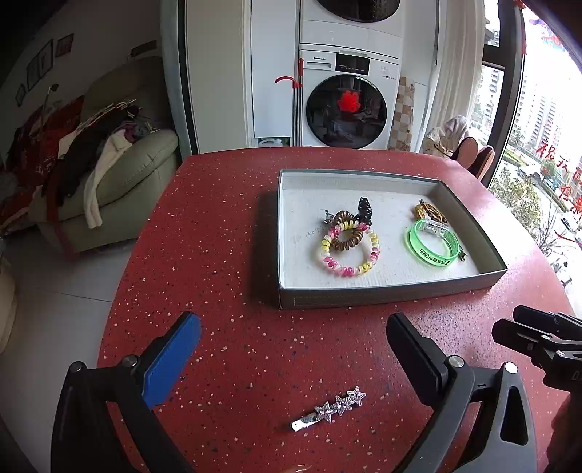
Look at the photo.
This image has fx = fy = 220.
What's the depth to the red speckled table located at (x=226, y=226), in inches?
11.3 inches, roughly.
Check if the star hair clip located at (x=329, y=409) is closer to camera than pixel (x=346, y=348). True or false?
True
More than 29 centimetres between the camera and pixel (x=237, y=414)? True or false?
False
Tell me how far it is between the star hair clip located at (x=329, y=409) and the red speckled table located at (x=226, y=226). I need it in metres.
My estimate is 0.243 metres.
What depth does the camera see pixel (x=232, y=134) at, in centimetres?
That's 94.7 centimetres.
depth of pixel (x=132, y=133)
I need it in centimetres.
About 74.9 centimetres.
